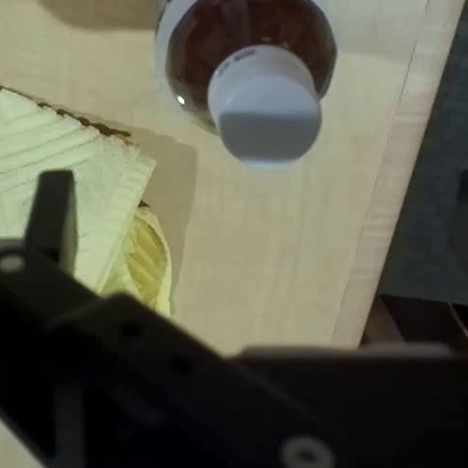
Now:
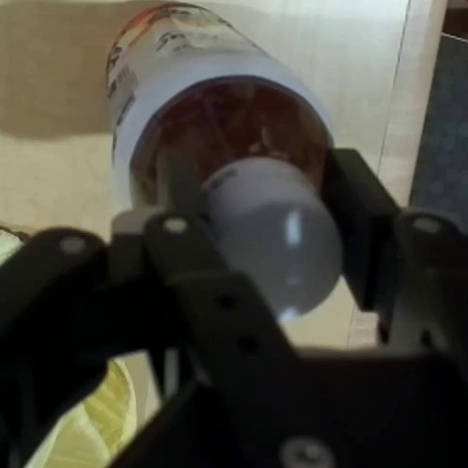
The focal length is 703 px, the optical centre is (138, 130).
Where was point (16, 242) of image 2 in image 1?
[78, 125]
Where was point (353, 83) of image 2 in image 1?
[388, 4]
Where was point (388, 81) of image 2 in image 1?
[421, 5]
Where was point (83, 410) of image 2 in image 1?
[127, 270]
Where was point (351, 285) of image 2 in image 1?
on the gripper
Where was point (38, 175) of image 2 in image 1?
[100, 70]
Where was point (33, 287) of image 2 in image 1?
on the gripper
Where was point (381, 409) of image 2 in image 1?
on the gripper
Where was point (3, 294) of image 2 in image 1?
on the gripper
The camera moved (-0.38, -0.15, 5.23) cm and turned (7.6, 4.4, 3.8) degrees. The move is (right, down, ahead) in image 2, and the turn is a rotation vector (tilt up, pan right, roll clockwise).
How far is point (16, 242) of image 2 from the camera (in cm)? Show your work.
In image 1: (78, 125)
Lens distortion: small
With the camera's turn undone = (78, 125) rotated by (-7.6, -4.4, -3.8) degrees = (25, 225)
Shift in y = 225 - 242 = -17 px
Pixels from centre = 225 - 130 = 95 px
Depth = (focal length * move down - pixels from centre * move ahead) / shift = (703 * (-0.15) - 95 * 5.23) / (-17) = (-105.45 - 496.85) / (-17) = -602.3 / (-17) = 35.4 cm
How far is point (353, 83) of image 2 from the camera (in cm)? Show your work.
In image 1: (388, 4)
Lens distortion: small
With the camera's turn undone = (388, 4) rotated by (-7.6, -4.4, -3.8) degrees = (320, 87)
Shift in x = 320 - 353 = -33 px
Pixels from centre = 320 - 138 = 182 px
Depth = (focal length * move right - pixels from centre * move ahead) / shift = (703 * (-0.38) - 182 * 5.23) / (-33) = (-267.14 - 951.86) / (-33) = -1219 / (-33) = 36.9 cm
